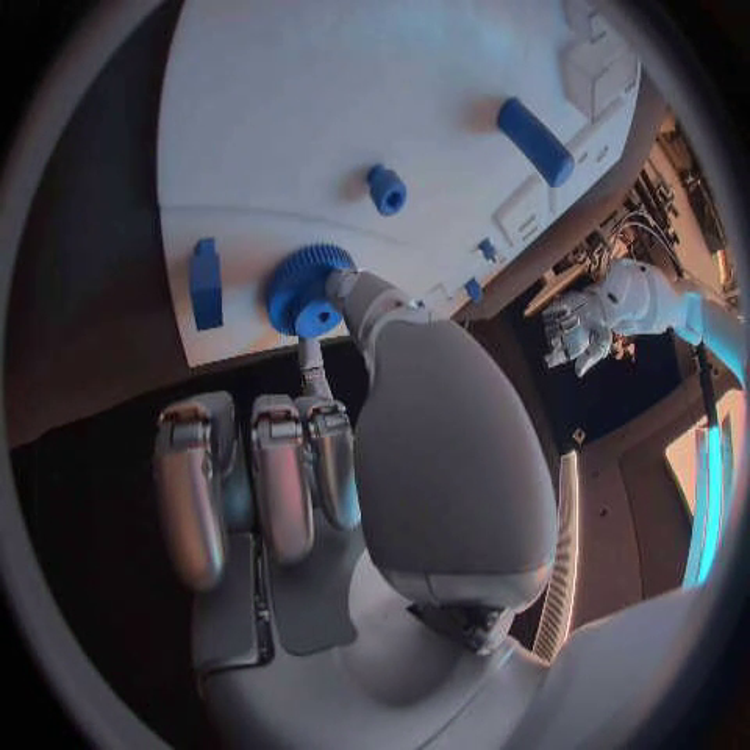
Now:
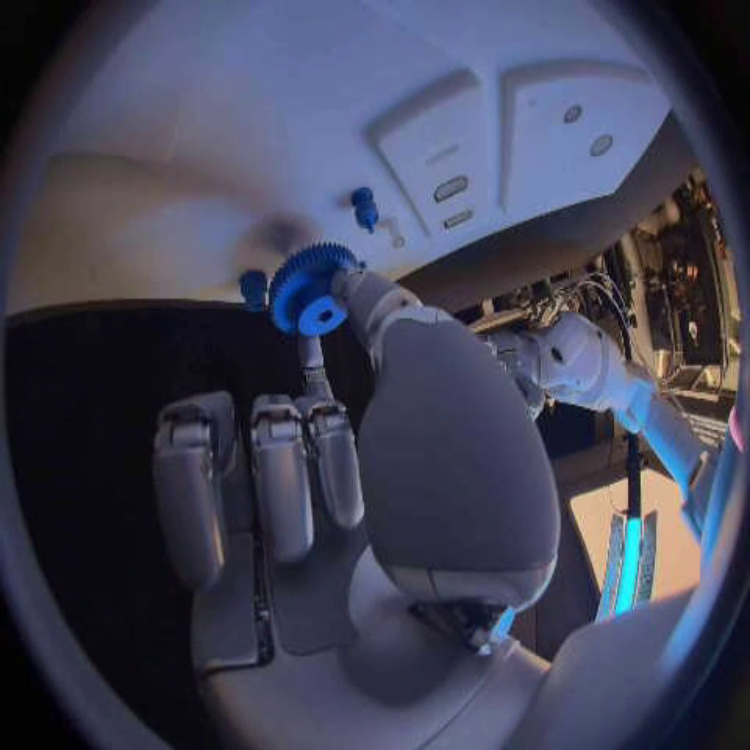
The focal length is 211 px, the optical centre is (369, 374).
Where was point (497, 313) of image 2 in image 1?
[559, 276]
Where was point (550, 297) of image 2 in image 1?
[604, 242]
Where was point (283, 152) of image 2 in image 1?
[459, 234]
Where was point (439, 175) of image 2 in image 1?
[521, 220]
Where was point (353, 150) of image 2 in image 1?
[485, 224]
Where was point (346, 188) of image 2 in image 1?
[477, 241]
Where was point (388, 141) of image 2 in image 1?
[502, 217]
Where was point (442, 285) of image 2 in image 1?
[517, 273]
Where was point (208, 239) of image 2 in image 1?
[406, 286]
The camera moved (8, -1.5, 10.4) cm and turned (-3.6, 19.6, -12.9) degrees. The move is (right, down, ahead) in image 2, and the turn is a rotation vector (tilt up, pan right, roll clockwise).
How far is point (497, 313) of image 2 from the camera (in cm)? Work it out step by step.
Same point in image 1: (559, 276)
Lens distortion: too large to triangulate
Estimated depth ≈ 125.5 cm
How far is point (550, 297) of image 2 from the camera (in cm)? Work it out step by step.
Same point in image 1: (604, 242)
Lens distortion: too large to triangulate
Estimated depth ≈ 85.7 cm
